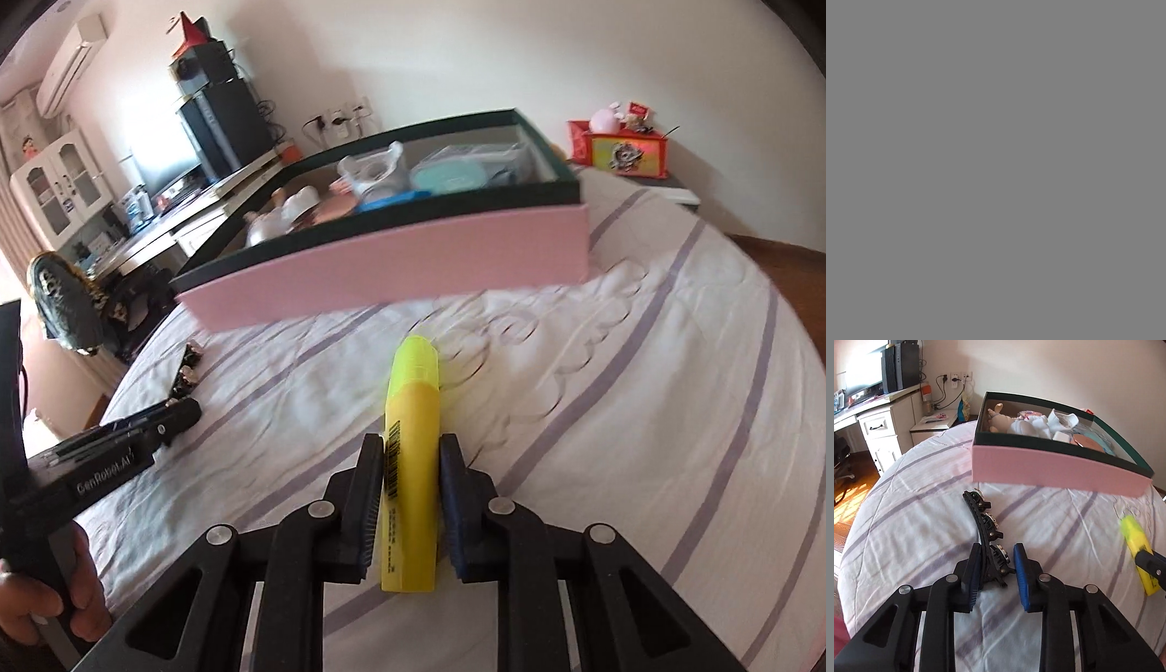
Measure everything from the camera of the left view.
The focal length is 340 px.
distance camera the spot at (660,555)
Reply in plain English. The depth is 2.7 inches.
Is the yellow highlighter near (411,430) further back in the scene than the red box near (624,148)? no
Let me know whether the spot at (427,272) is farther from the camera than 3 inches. yes
